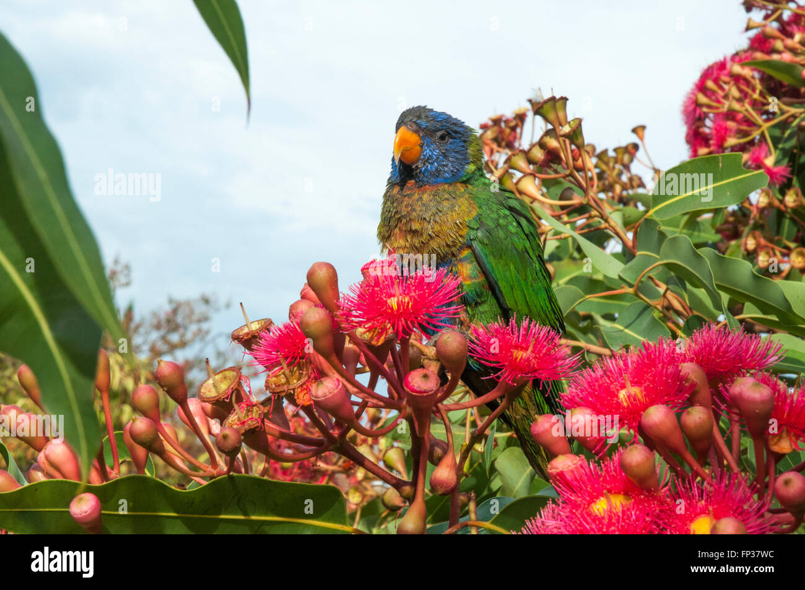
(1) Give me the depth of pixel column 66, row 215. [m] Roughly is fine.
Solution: Roughly 0.29 m.
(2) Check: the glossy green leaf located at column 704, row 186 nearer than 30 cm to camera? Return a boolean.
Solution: False
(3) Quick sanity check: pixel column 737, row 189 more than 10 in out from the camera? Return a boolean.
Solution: True
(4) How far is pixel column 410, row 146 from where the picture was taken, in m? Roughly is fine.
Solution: It's 0.68 m away.
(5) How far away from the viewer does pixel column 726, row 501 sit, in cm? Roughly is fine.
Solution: 35 cm, roughly.
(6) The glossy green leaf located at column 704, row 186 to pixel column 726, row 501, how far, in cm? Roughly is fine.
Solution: Approximately 30 cm.
